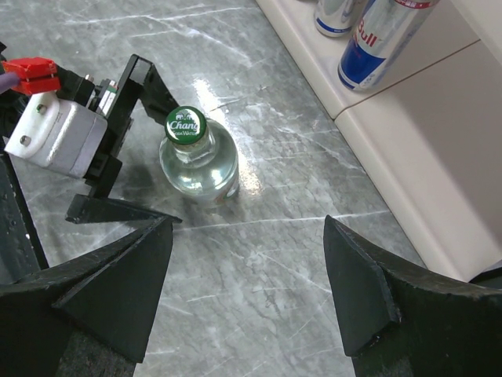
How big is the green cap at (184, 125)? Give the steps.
Physical size ≈ 2.6 cm
Endpoints: (165, 125), (206, 125)
Size in the image = 206 - 165 = 41 px
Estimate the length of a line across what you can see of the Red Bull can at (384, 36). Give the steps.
Physical size ≈ 5.0 cm
Endpoints: (361, 19), (402, 50)
Size in the image = √((402 - 361)² + (50 - 19)²) = 51 px
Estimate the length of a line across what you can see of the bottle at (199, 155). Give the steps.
Physical size ≈ 6.2 cm
Endpoints: (160, 157), (237, 155)
Size in the image = √((237 - 160)² + (157 - 155)²) = 77 px
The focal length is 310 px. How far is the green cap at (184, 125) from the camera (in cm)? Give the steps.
Distance = focal length · physical size / size in the image = 310 · 2.6 / 41 = 19.7 cm
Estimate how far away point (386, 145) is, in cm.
35.4
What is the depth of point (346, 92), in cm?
36.6
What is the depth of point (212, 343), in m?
0.324
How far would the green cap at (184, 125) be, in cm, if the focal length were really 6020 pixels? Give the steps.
Distance = focal length · physical size / size in the image = 6020 · 2.6 / 41 = 381.8 cm
